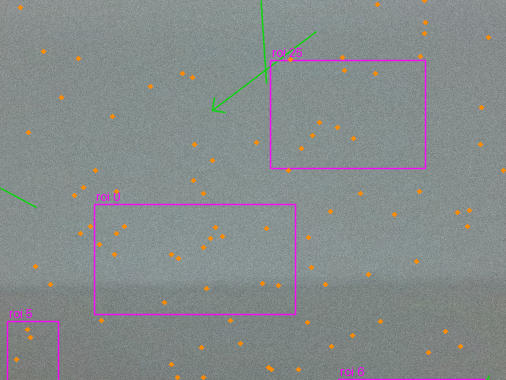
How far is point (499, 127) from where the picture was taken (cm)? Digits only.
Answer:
60.1
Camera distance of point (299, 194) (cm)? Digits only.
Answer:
63.2
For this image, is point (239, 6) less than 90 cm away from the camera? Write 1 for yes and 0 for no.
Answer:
1
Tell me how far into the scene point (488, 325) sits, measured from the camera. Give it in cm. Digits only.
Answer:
61.4
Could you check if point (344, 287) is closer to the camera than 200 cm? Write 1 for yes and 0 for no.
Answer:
1
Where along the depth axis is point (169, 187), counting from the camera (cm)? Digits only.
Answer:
63.7
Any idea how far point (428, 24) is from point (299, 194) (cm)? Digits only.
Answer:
12.8
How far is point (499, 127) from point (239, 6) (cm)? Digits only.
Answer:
16.3
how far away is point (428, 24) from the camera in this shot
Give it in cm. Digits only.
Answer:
57.5
